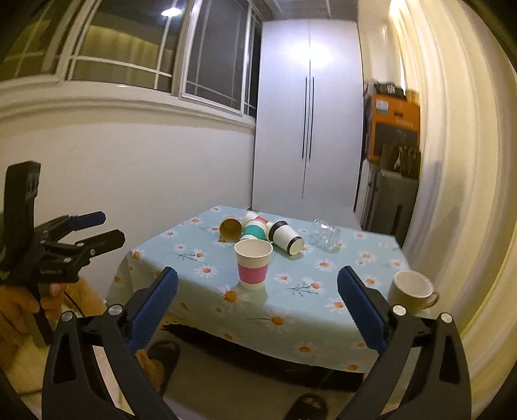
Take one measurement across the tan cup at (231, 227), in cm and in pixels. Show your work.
Physical span ≈ 7.5 cm
Endpoints: (225, 239), (236, 218)
Apparent span = sqrt((236 - 225)^2 + (239 - 218)^2) = 24 px
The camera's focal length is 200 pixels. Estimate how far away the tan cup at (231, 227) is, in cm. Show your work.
Distance from the camera = focal length * physical span / apparent span = 200 * 7.5 / 24 = 62.5 cm
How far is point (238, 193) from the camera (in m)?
1.799
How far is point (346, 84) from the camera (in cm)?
135.2
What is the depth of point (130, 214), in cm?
77.0
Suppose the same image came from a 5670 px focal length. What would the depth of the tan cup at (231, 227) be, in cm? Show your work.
Distance from the camera = focal length * physical span / apparent span = 5670 * 7.5 / 24 = 1771.9 cm
